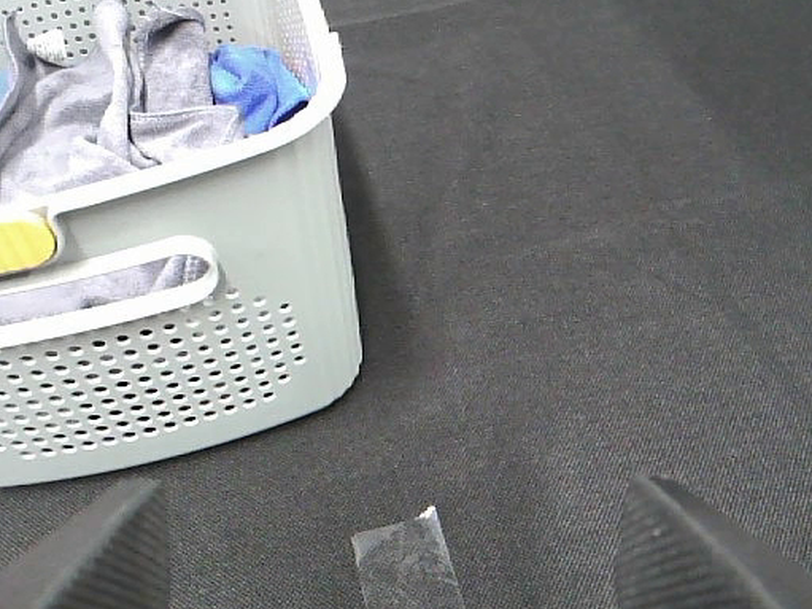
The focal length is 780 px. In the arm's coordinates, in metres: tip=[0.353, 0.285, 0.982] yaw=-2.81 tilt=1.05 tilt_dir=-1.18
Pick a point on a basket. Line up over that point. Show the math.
Basket: pixel (139, 380)
Where the gripper would land: below the image
Error right in the image ≈ -0.128 m
Error up in the image ≈ 0.158 m
Image right, in the arm's axes = (cos(yaw), sin(yaw)) = (cos(-2.81), sin(-2.81)) = (-0.946, -0.326)
Image up, in the arm's axes = (-sin(yaw), cos(yaw)) = (0.326, -0.946)
Move = error right * image right + error up * image up = -0.128 * (-0.946, -0.326) + 0.158 * (0.326, -0.946) = (0.173, -0.108) m
New position = tip + move = (0.353, 0.285) + (0.173, -0.108) = (0.526, 0.177) m
Length of the move = sqrt(0.173^2 + (-0.108)^2) = 0.204 m
Lined up to begin with (within 0.02 m)? 0.204 >= 0.02, so no
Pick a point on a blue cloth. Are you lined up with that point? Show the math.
Blue cloth: pixel (255, 86)
Where the gripper would land: below the image
Error right in the image ≈ -0.099 m
Error up in the image ≈ 0.381 m
Image right, in the arm's axes = (cos(yaw), sin(yaw)) = (cos(-2.81), sin(-2.81)) = (-0.946, -0.326)
Image up, in the arm's axes = (-sin(yaw), cos(yaw)) = (0.326, -0.946)
Move = error right * image right + error up * image up = -0.099 * (-0.946, -0.326) + 0.381 * (0.326, -0.946) = (0.218, -0.328) m
New position = tip + move = (0.353, 0.285) + (0.218, -0.328) = (0.571, -0.043) m
Length of the move = sqrt(0.218^2 + (-0.328)^2) = 0.394 m
Lined up (within 0.02 m)? 0.394 >= 0.02, so no
